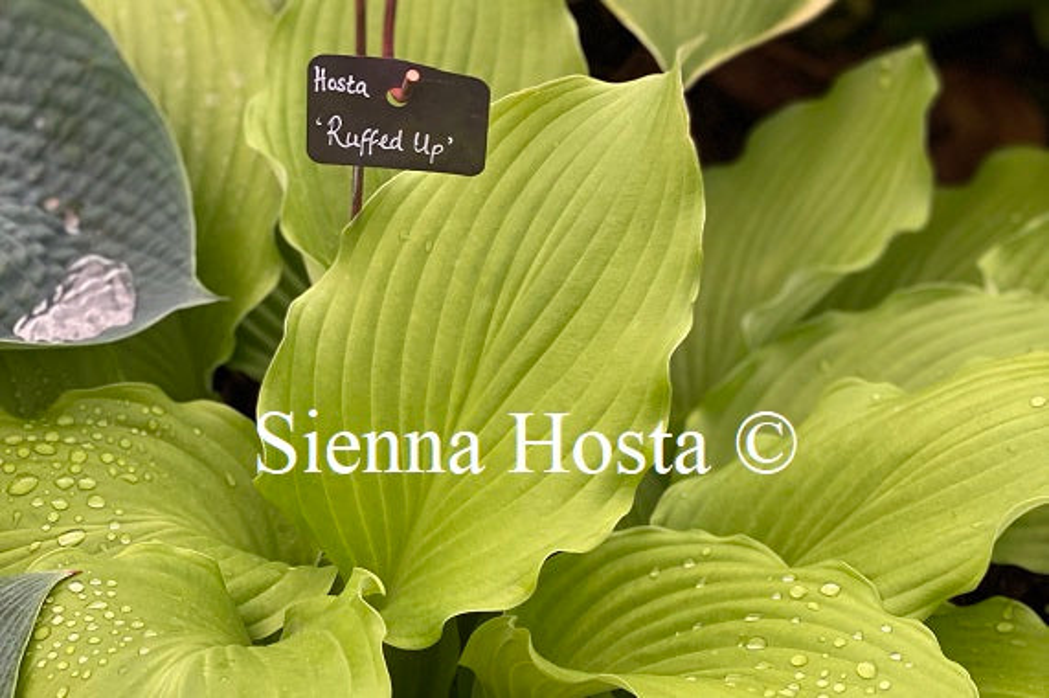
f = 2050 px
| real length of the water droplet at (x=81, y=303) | 5.4 cm. |
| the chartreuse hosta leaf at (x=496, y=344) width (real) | 13.8 cm. |
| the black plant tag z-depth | 79.5 cm. |
